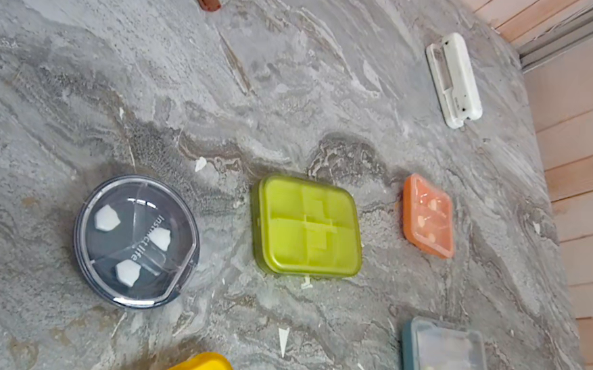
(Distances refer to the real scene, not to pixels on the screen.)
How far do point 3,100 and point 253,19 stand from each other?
0.218 metres

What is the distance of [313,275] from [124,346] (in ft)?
0.510

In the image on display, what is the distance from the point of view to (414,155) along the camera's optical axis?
508 millimetres

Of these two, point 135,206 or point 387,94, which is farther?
point 387,94

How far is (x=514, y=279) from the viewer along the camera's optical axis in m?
0.575

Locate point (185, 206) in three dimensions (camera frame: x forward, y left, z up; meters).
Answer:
(0.280, 0.070, -0.013)

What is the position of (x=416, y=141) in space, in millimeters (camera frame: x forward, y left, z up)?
(516, -130, 44)

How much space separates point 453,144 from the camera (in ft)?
1.878

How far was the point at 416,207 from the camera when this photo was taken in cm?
44.9

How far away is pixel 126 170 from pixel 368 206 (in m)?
0.228

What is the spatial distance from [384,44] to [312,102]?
163mm

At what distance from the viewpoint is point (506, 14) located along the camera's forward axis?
81.6 centimetres

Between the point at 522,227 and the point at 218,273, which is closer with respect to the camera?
the point at 218,273

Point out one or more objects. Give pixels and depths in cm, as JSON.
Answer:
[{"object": "blue-grey pillbox", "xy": [444, 362], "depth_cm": 39.9}]

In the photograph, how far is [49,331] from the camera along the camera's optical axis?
22.6 centimetres

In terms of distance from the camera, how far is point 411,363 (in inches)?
15.09

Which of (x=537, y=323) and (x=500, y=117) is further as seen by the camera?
(x=500, y=117)

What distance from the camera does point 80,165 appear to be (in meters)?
0.262
